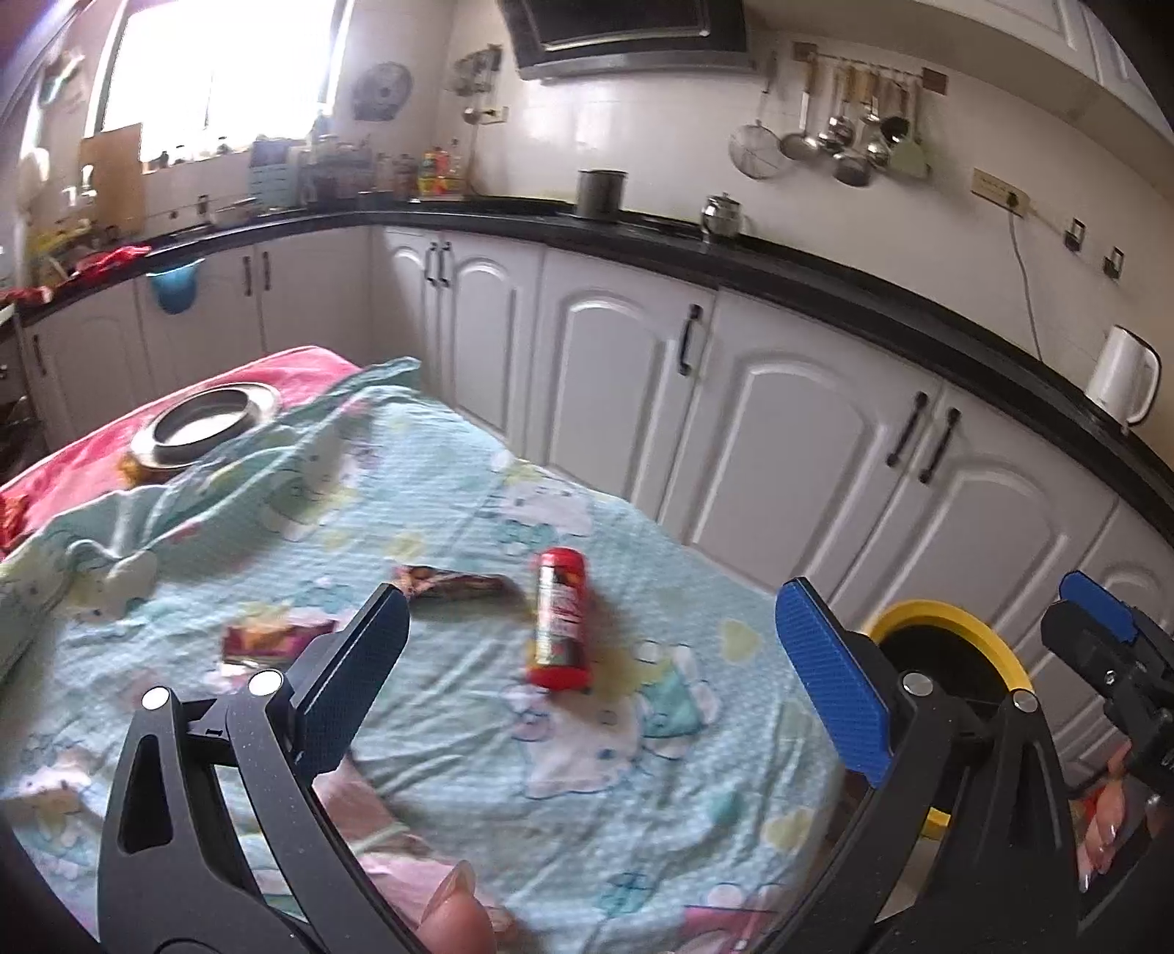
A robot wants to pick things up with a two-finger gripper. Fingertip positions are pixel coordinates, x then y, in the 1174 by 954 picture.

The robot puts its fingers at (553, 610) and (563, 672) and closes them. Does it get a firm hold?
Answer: No

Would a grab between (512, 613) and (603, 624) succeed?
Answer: Yes

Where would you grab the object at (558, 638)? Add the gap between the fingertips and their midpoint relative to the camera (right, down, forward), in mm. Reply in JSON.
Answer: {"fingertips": [[519, 616], [599, 625]], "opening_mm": 50, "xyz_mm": [-17, 95, 266]}

